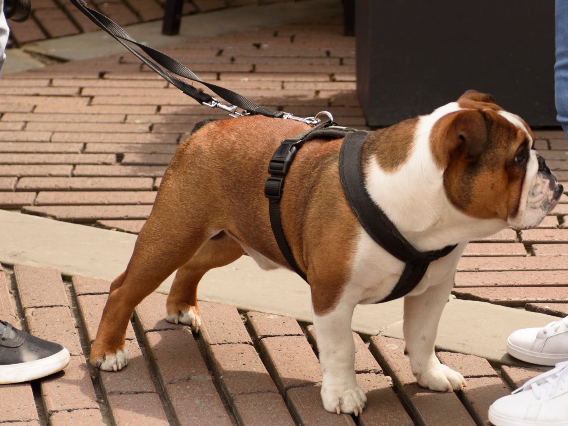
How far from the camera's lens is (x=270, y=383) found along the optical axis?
21.2ft

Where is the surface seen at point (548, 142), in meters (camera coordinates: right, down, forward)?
(1.36, -0.36, 11.01)

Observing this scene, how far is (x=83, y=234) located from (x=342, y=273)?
2986 millimetres

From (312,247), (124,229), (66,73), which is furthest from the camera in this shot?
(66,73)

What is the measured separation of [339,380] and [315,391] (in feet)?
1.00

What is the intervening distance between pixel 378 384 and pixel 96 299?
138 cm

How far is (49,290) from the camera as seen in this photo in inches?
299

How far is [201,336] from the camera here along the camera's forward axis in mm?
7039

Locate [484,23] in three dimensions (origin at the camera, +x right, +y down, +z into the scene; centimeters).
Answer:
(103, -97, 1101)

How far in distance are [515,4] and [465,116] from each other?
582cm

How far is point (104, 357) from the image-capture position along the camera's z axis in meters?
6.55

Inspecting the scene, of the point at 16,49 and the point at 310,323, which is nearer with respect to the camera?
the point at 310,323

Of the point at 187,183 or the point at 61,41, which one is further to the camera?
the point at 61,41

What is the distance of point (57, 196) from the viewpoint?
30.8ft

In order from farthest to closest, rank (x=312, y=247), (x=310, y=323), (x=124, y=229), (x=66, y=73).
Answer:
(x=66, y=73)
(x=124, y=229)
(x=310, y=323)
(x=312, y=247)

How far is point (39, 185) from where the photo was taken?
959 cm

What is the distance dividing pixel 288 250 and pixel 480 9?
513 centimetres

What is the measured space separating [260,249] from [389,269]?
0.72m

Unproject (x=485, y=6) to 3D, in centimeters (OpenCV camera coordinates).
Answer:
(103, -105, 1099)

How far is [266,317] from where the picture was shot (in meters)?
7.30

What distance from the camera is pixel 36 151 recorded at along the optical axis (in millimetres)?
10470

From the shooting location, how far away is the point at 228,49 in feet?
45.8

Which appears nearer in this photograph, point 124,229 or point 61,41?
point 124,229
